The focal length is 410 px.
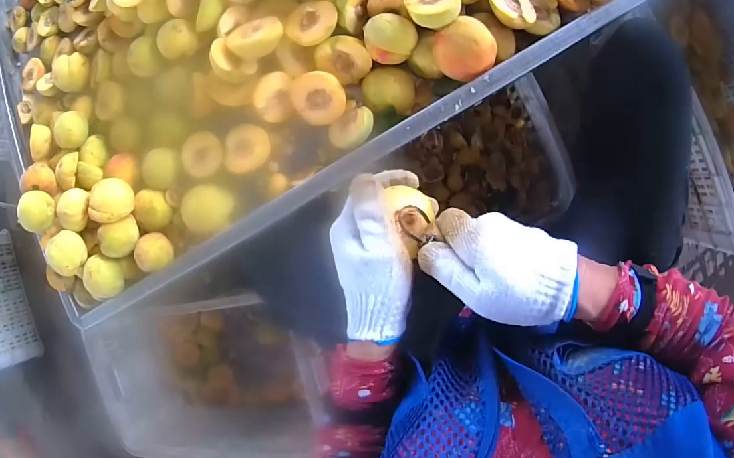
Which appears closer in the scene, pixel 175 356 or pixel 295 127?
pixel 295 127

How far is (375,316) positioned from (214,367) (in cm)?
82.2

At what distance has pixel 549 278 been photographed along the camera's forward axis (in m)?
0.270

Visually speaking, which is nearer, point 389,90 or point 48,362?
point 389,90

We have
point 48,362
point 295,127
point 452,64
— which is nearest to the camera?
point 452,64

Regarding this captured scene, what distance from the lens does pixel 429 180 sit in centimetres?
62.8

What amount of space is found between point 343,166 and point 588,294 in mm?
275

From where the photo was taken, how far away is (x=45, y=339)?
114.2 cm

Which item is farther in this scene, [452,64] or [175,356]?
[175,356]

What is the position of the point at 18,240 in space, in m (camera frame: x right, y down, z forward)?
(-1.286, 0.064, 1.115)

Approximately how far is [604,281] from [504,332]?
0.336 feet

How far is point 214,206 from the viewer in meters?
0.486

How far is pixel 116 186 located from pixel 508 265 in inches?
18.83

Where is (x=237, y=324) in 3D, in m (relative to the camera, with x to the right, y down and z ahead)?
(-0.322, 0.246, 0.978)

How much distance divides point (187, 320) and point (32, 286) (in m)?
0.777

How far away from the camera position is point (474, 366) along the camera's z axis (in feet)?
1.045

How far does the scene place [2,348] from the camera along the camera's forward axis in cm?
96.7

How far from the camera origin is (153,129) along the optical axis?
0.508 meters

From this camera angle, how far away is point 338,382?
0.350 meters

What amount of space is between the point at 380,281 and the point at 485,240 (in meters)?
0.084

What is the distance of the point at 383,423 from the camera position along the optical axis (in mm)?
349

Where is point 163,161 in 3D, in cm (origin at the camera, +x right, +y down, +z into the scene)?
(-27.0, -9.1, 49.4)

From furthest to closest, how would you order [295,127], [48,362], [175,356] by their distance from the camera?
[48,362], [175,356], [295,127]
